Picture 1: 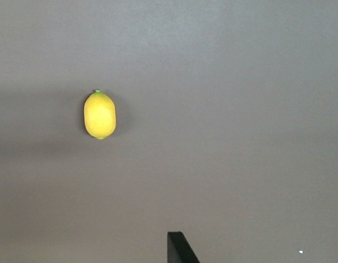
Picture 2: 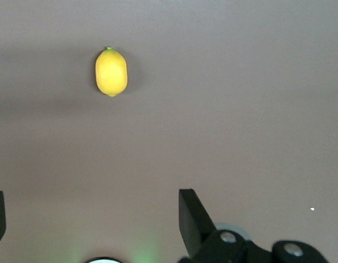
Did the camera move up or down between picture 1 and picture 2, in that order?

Down

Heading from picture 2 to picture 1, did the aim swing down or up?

Up

